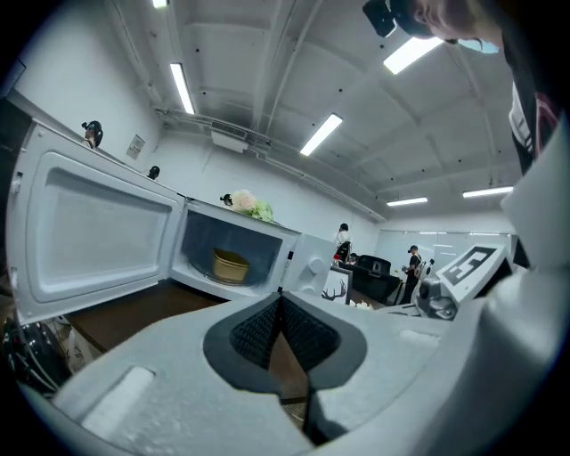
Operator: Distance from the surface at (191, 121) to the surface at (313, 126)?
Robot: 3.12 m
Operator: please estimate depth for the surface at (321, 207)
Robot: 4.17 m
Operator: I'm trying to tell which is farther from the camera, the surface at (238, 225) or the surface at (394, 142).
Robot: the surface at (394, 142)
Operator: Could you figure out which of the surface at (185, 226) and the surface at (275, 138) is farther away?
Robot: the surface at (275, 138)
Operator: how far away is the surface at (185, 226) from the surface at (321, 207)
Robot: 4.16 m
